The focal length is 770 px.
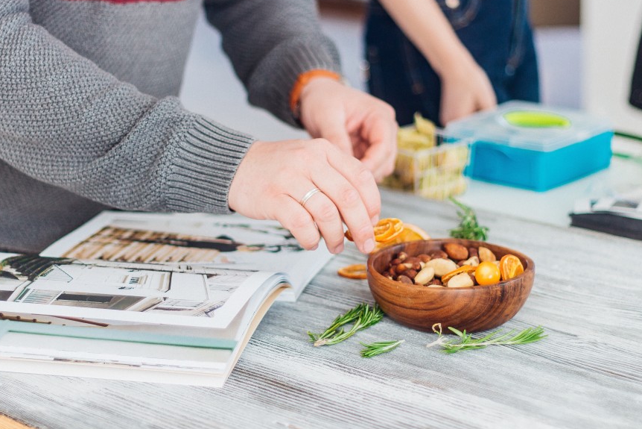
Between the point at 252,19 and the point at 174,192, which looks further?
the point at 252,19

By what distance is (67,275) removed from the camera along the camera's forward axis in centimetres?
83

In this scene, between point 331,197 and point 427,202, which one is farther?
point 427,202

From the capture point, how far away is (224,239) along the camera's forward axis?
1.01m

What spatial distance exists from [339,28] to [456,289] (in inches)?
177

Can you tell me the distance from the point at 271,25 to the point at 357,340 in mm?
689

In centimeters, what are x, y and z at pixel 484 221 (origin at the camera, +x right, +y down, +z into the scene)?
(23, 1, 110)

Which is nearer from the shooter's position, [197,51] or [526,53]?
[526,53]

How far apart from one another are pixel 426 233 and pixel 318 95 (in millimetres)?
261

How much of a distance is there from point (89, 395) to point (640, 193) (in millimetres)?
827

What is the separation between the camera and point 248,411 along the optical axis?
0.64 m

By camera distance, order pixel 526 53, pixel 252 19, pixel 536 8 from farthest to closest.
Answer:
pixel 536 8
pixel 526 53
pixel 252 19

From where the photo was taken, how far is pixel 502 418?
629 mm

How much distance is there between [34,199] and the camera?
3.57 ft

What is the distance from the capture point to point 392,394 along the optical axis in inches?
26.3

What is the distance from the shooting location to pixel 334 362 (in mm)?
723

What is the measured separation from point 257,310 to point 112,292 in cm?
15

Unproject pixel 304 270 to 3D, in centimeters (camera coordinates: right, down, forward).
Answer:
(-2, 7, 90)

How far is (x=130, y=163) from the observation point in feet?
2.75

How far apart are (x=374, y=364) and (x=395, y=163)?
1.95 ft

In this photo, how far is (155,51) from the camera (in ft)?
3.71

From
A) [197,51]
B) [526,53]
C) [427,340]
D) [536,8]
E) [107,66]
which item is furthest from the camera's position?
[197,51]

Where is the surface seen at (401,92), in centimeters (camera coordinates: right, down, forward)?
(19, -28, 179)
